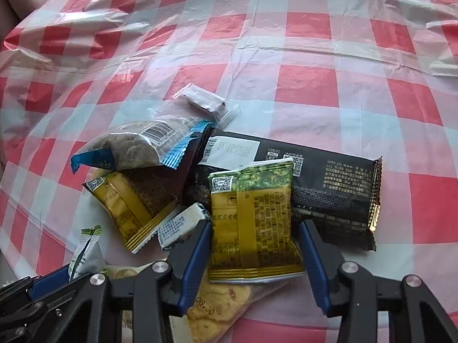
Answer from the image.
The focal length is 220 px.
In the real world, how wide is the yellow-green snack packet at (253, 247)? Report lengths in cm. Roughly is fine. Answer in a sentence.
Measured across, the yellow-green snack packet at (253, 247) comes to 4 cm.
Work out how far the dark snack pack at (335, 188) is from the camera's viewpoint. Report lengths in cm. Roughly is fine. Answer in a sentence.
The z-distance from the camera to the dark snack pack at (335, 188) is 13 cm.
If you measured from the camera, would the yellow-green snack packet at (253, 247) or the red-and-white checked plastic cloth be closer? Answer in a sentence.
Looking at the yellow-green snack packet at (253, 247) and the red-and-white checked plastic cloth, what sits nearer the lens is the yellow-green snack packet.
